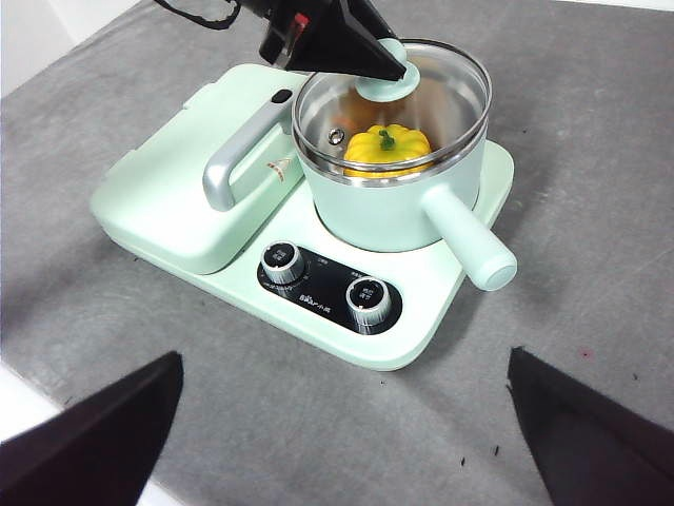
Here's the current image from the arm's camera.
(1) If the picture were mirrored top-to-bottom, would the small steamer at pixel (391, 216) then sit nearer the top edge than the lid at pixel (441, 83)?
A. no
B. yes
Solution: B
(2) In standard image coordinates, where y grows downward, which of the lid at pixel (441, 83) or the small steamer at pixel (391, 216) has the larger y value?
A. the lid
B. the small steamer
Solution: B
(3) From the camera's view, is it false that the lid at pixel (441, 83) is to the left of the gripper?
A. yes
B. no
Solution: A
